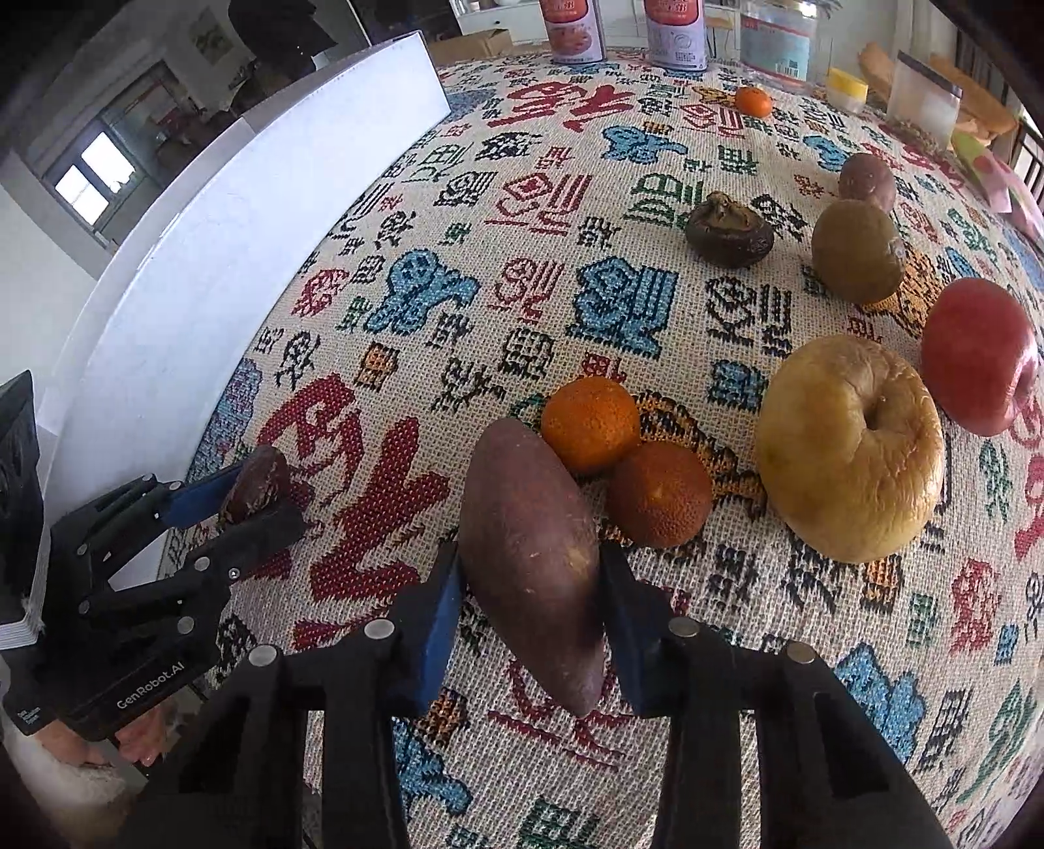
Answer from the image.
How wide must the gripper open to fit around the larger sweet potato? Reply in plain English.
A grasp on the larger sweet potato requires a jaw opening of about 3.6 cm.
Estimate how far from the lens the apple located at 849,432 is. Reply in plain English.
The z-distance from the camera to the apple located at 849,432 is 7.4 cm.
Give me the depth of the larger sweet potato. Reply in plain English.
Looking through the camera, the larger sweet potato is about 9.6 cm away.
